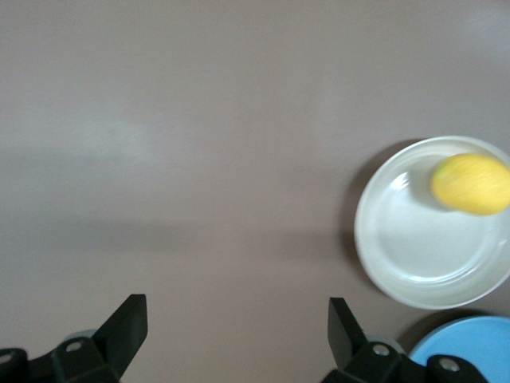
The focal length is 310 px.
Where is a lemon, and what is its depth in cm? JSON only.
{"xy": [470, 183], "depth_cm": 29.8}
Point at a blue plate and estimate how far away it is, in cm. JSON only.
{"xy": [479, 339], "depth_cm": 37.9}
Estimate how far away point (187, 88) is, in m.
0.346
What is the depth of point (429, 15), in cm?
34.1
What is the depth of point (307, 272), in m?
0.372
